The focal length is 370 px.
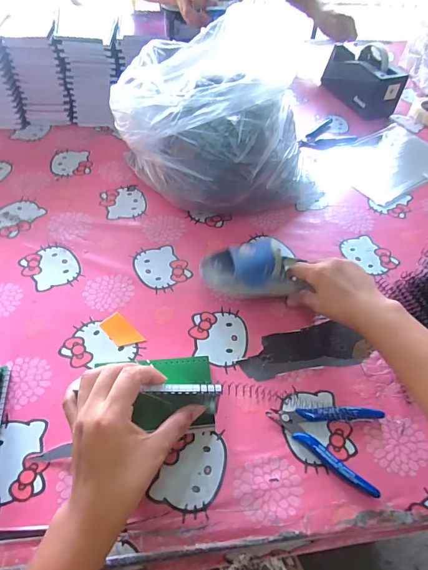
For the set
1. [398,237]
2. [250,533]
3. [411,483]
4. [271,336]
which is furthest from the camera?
[398,237]

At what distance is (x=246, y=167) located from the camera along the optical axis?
525mm

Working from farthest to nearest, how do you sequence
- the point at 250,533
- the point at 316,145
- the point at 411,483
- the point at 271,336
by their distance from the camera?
the point at 316,145 > the point at 271,336 > the point at 411,483 > the point at 250,533

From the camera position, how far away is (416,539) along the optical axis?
1.072 m

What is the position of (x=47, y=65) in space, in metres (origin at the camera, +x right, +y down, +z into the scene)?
(-0.305, -0.402, 0.668)

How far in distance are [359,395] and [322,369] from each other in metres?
0.049

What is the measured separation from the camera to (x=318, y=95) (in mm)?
950

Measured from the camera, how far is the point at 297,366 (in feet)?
1.459

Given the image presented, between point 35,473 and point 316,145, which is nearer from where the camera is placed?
point 35,473

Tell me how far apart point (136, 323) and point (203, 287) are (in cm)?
10.5

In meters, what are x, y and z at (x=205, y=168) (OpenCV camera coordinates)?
(-0.012, -0.165, 0.518)

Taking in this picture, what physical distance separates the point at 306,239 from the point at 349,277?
7.51 inches

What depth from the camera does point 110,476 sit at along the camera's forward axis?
26.6 centimetres

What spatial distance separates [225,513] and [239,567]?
0.546 ft

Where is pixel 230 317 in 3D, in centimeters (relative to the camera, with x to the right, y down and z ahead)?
(2.2, 4.3, 48.6)

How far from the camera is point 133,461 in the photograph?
27.8cm

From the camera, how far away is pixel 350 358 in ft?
1.501

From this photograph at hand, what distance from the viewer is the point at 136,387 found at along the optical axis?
29.3cm

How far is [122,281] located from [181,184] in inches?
6.67

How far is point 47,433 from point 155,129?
409 mm

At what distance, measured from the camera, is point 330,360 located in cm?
45.6

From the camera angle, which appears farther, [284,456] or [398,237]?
[398,237]
